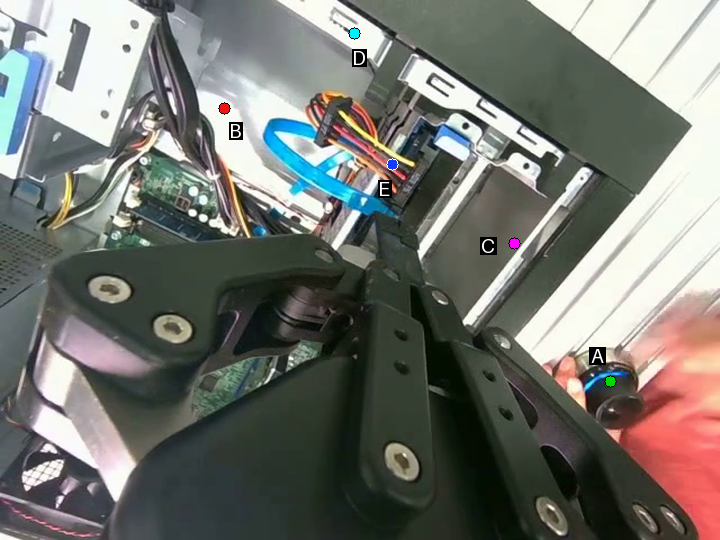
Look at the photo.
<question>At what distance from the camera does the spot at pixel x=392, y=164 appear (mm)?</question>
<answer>213 mm.</answer>
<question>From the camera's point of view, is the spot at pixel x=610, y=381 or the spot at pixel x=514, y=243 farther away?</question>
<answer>The spot at pixel x=610, y=381.</answer>
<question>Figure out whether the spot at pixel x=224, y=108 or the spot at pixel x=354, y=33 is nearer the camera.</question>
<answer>The spot at pixel x=354, y=33.</answer>
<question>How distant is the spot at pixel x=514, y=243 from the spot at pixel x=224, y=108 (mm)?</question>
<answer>242 mm.</answer>
